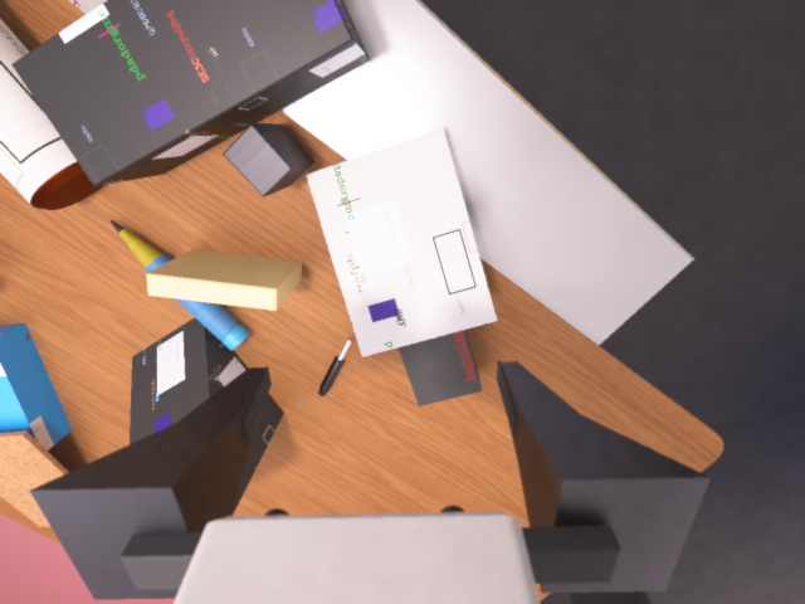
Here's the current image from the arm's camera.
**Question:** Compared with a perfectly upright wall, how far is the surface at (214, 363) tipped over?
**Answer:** 0°

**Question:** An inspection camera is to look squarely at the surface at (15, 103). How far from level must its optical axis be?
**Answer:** 50°

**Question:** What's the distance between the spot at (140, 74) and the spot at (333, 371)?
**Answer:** 8.0 in

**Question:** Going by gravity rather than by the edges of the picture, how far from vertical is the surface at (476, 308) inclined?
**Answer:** 76°

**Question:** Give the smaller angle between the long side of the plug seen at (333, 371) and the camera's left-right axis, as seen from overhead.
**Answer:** 63°

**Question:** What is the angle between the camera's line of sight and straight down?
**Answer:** 21°

